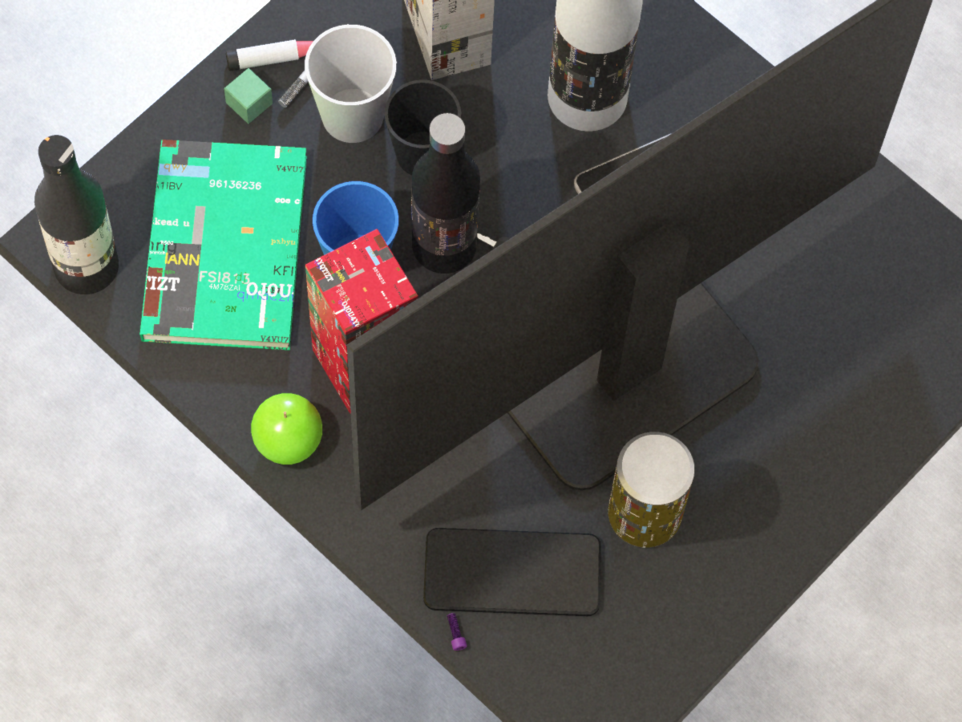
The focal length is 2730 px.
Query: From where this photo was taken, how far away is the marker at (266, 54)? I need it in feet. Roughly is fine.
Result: 8
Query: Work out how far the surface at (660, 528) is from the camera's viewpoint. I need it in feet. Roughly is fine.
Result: 8
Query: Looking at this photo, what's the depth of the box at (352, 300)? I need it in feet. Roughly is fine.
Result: 8
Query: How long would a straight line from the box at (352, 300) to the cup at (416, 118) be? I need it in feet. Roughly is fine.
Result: 1
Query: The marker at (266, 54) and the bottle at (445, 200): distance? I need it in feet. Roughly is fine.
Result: 1
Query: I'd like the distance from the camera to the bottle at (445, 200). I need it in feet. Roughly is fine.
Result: 8
